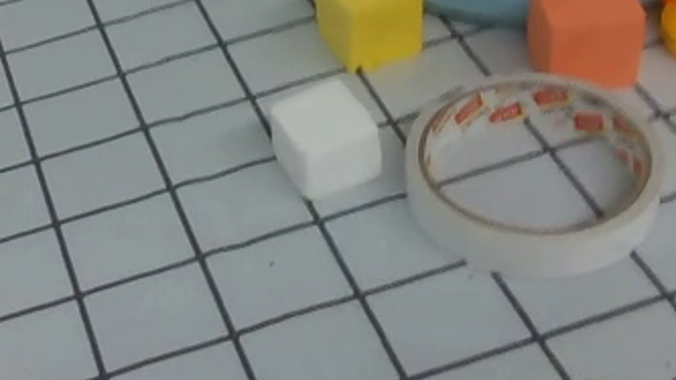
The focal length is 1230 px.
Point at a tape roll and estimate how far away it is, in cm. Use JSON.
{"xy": [510, 248], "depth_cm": 42.9}
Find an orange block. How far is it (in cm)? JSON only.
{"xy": [587, 13], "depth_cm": 48.3}
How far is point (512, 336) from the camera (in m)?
0.41
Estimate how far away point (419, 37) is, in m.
0.52
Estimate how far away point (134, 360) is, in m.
0.42
